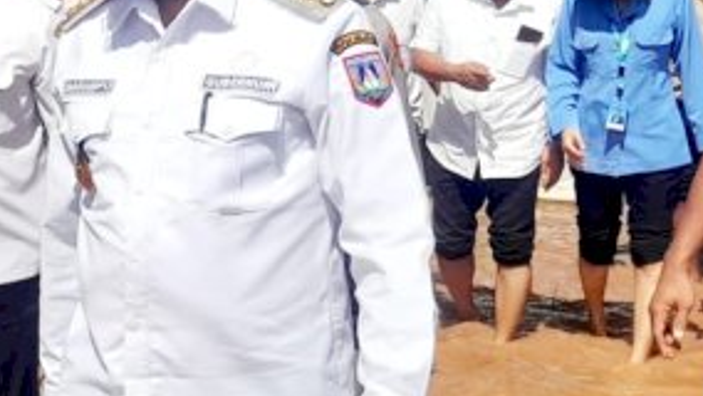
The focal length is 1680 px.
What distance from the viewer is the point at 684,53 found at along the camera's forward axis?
22.0 ft

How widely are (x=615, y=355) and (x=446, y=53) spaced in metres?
1.47

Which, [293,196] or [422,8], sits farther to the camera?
[422,8]

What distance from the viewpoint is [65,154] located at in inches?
112

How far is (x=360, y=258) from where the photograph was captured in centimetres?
262

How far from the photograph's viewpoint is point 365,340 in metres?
2.61

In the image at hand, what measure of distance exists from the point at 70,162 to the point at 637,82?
13.8ft

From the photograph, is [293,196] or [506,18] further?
[506,18]

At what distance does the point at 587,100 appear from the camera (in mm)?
6788

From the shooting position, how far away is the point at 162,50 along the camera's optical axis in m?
2.63

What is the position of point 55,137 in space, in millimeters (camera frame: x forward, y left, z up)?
(2884, 510, 105)

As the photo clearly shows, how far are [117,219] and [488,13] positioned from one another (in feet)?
15.3

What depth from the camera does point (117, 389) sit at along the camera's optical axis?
266 cm

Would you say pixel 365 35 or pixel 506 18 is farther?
pixel 506 18

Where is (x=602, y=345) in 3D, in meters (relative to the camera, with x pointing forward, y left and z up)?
(7.34, -1.10, -0.64)

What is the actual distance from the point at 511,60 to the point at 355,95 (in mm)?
4583

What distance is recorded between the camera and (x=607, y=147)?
6.77 meters

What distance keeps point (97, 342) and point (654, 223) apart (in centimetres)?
441

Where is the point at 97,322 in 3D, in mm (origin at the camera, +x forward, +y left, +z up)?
(2688, 408, -201)

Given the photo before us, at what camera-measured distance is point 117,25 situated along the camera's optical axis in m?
2.71

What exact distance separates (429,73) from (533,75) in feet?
1.45
